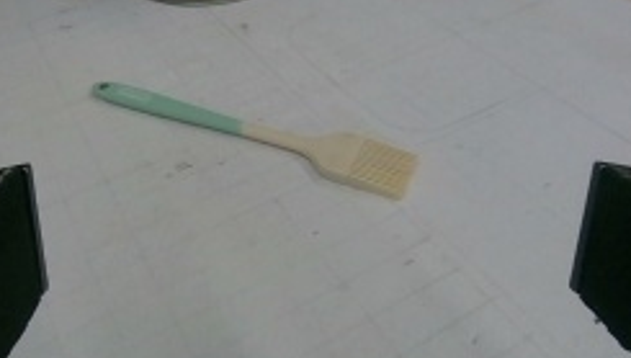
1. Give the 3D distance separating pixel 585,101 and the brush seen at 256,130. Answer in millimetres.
Around 190 millimetres
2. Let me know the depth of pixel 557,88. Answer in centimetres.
Around 34.8 centimetres
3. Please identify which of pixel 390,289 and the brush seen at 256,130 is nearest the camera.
Pixel 390,289
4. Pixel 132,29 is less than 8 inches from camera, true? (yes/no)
No
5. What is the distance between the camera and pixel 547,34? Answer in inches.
Around 15.3 inches
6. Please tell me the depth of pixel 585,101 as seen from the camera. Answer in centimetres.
Around 34.0 centimetres
